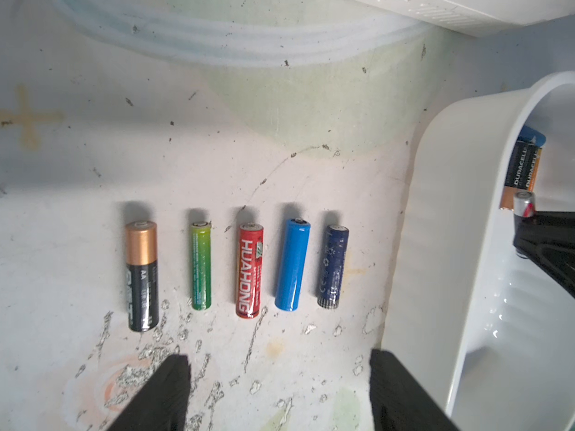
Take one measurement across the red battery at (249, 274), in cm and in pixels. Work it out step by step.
Real size: about 4.9 cm
Endpoints: (248, 318), (251, 223)
Size in pixels = sqrt((251 - 248)^2 + (318 - 223)^2) = 95 px
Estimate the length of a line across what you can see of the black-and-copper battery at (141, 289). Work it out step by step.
Real size: about 5.0 cm
Endpoints: (140, 220), (143, 331)
Size in pixels = sqrt((143 - 140)^2 + (331 - 220)^2) = 111 px
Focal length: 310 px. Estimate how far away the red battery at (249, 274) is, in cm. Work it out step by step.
Depth = focal length * real size / size in pixels = 310 * 4.9 / 95 = 16.0 cm
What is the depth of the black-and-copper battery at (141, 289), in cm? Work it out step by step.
Depth = focal length * real size / size in pixels = 310 * 5.0 / 111 = 14.0 cm
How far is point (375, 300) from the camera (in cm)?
22.0
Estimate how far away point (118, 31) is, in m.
0.132
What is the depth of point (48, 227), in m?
0.136
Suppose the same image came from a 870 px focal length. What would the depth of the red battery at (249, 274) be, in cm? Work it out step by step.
Depth = focal length * real size / size in pixels = 870 * 4.9 / 95 = 44.9 cm
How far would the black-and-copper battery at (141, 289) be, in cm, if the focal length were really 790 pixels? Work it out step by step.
Depth = focal length * real size / size in pixels = 790 * 5.0 / 111 = 35.6 cm
